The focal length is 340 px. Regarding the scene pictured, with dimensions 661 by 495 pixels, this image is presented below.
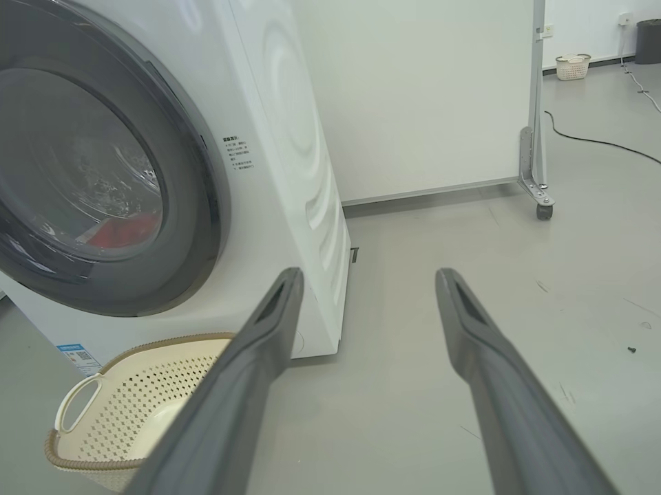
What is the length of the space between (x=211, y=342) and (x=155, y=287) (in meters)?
0.16

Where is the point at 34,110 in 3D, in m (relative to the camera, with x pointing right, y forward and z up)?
(-0.429, 0.522, 0.198)

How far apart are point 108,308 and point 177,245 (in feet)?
0.65

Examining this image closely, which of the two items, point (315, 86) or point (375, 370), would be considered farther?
point (315, 86)

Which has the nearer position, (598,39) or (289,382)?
(289,382)

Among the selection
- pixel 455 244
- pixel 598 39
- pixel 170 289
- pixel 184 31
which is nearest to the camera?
pixel 184 31

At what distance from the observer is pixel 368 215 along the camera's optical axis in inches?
50.04

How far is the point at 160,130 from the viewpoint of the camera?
44.9 centimetres

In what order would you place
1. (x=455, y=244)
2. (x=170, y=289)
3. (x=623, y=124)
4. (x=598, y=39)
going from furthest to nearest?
(x=598, y=39) → (x=623, y=124) → (x=455, y=244) → (x=170, y=289)

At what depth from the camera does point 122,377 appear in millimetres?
647

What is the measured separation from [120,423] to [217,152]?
0.52m

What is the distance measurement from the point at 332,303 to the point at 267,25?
495mm

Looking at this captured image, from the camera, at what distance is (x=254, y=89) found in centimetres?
46.9

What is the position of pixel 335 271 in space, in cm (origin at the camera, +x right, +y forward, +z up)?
(1.0, 78.5, -5.5)

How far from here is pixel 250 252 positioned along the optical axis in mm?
571

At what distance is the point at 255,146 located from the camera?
482 millimetres

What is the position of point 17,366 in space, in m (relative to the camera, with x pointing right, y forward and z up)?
(-0.873, 0.958, -0.331)

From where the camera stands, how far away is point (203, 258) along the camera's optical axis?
52.3 cm

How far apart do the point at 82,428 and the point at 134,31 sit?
585mm

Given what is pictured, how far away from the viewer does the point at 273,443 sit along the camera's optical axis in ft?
1.92

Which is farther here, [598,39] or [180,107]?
[598,39]

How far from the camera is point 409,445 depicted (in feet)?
1.72

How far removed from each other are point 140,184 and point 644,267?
1.06 meters
